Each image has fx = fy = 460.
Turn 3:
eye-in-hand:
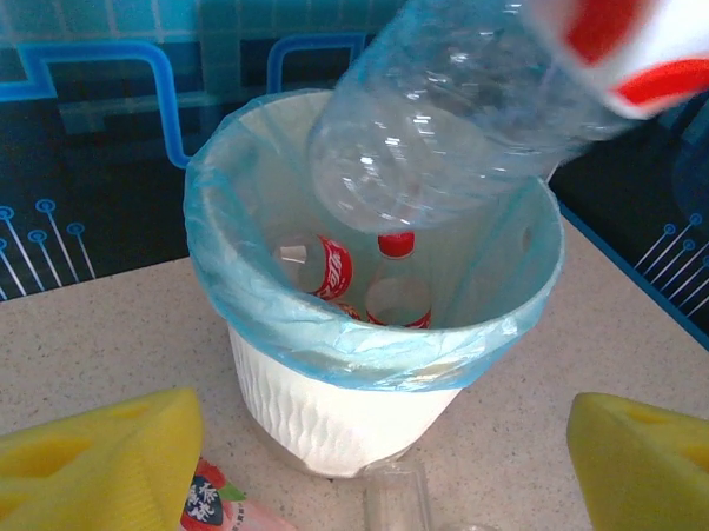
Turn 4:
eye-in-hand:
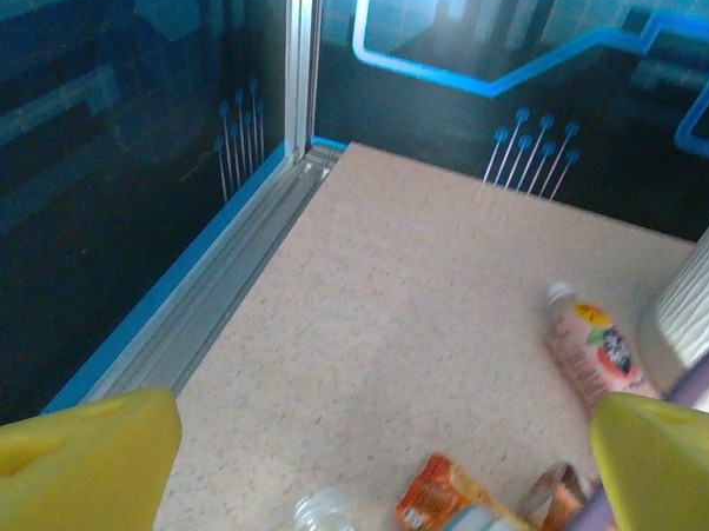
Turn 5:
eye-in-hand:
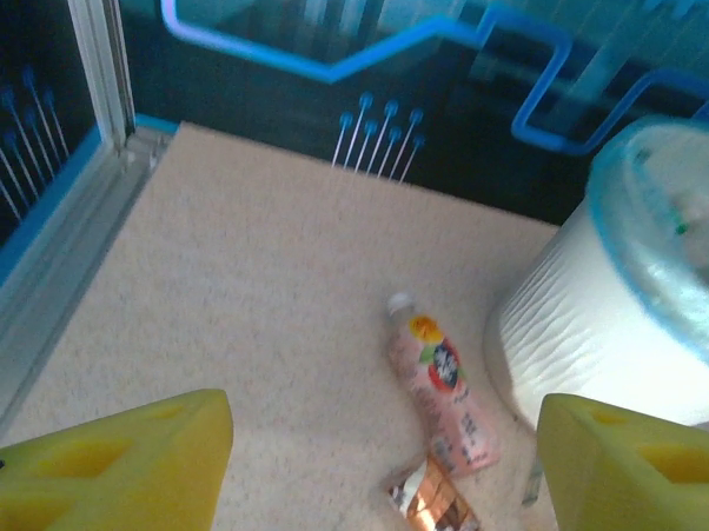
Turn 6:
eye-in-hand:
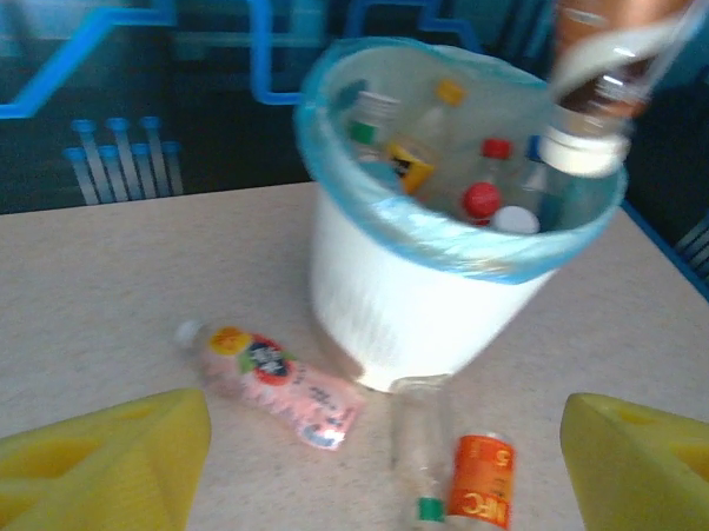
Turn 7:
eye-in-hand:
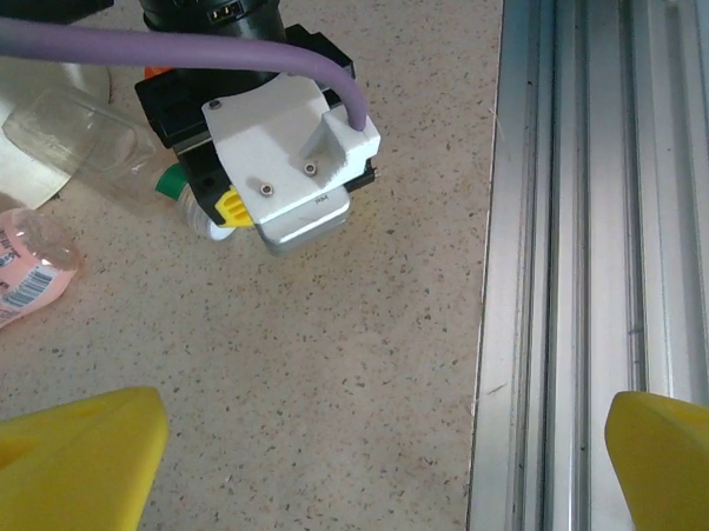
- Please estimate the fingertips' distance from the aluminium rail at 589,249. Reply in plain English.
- The gap from the gripper tips to the aluminium rail at 589,249 is around 22.9 centimetres.
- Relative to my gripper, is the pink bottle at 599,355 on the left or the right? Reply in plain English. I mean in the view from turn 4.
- Aligning the TCP with the pink bottle at 599,355 requires a shift to the right.
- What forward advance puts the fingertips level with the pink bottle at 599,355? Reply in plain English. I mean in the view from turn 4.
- Projected onto the approach axis, the distance from the fingertips to the pink bottle at 599,355 comes to 29.7 centimetres.
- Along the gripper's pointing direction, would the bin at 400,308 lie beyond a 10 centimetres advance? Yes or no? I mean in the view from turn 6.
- yes
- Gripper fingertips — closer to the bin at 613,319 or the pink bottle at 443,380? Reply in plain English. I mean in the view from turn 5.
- From the fingertips, the nearer of the bin at 613,319 and the pink bottle at 443,380 is the bin.
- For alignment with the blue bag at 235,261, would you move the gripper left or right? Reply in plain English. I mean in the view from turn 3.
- To grasp the blue bag at 235,261, the jaws have to slide left.
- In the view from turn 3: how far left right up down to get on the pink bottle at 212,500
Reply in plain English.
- Lining up the fingers on the pink bottle at 212,500 means moving them 14.1 centimetres to the left and 28.6 centimetres down.
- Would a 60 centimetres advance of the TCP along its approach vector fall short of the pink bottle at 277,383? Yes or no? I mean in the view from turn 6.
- no
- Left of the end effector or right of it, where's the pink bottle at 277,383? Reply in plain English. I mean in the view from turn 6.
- The side of the gripper that the pink bottle at 277,383 is on is the left.
